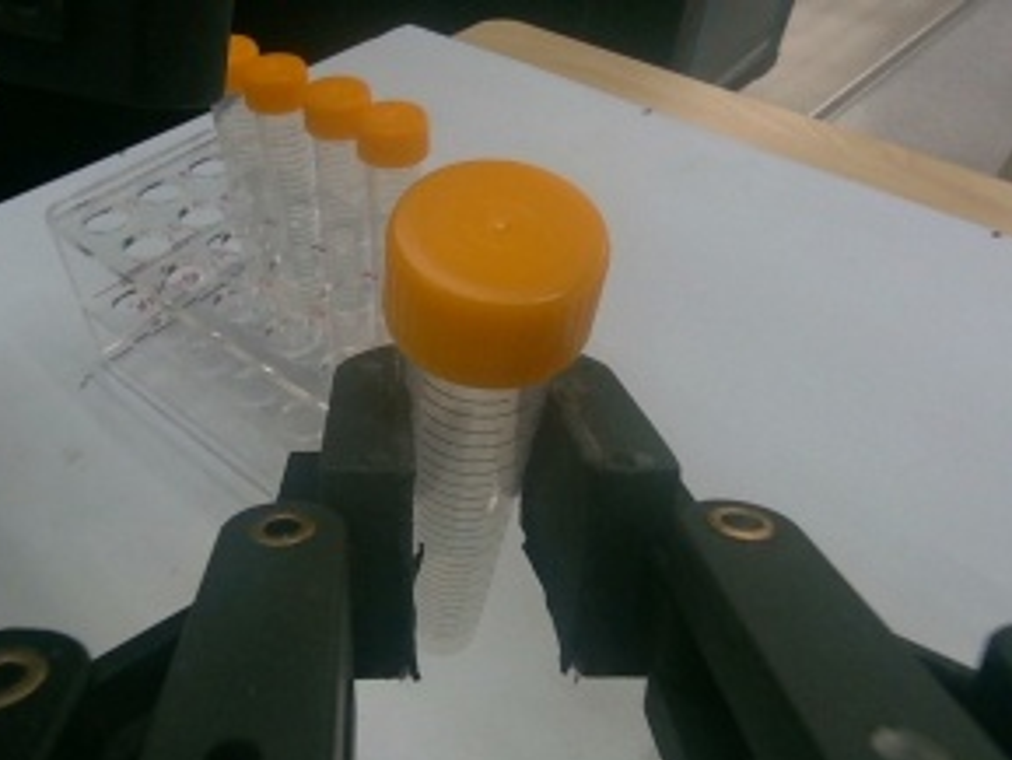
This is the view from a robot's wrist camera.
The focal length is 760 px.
the orange cap seen at (393,120) est. width - 0.8in
the orange cap seen at (393,120) depth (from camera) - 8.4in
range to the orange-capped tube seen at (520,320) - 2.7in
